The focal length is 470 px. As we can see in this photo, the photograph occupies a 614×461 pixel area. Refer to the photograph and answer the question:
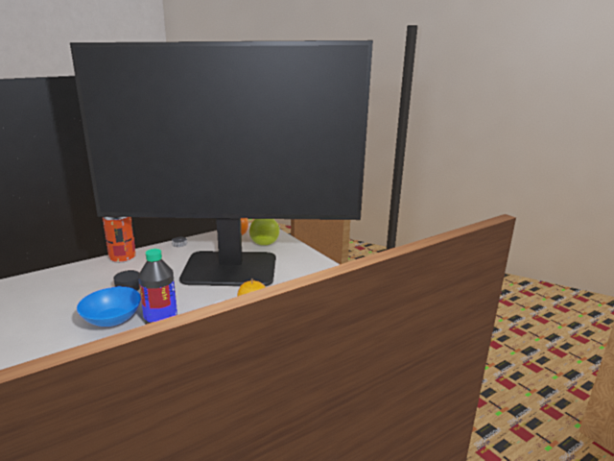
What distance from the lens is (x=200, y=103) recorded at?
0.969 meters

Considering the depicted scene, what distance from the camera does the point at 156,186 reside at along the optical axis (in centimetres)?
103.7

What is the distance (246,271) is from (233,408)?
1.867ft

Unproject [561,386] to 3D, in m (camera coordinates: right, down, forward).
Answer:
(1.140, 0.702, 2.186)

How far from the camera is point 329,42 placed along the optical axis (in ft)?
3.050

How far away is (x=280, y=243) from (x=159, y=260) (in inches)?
18.19

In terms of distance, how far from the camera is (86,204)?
1.360 metres

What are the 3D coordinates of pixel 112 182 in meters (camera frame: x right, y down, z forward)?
(-0.444, -0.108, 1.032)

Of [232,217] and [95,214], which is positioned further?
[95,214]

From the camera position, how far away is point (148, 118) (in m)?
0.979

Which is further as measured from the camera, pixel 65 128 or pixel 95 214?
pixel 95 214

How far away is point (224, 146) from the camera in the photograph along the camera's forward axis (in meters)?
1.005

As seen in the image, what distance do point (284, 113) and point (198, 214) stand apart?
11.99 inches

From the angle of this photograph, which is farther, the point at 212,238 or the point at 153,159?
the point at 212,238

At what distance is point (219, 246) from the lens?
110.7 cm

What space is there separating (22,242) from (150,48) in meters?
0.739

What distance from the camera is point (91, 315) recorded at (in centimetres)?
90.5
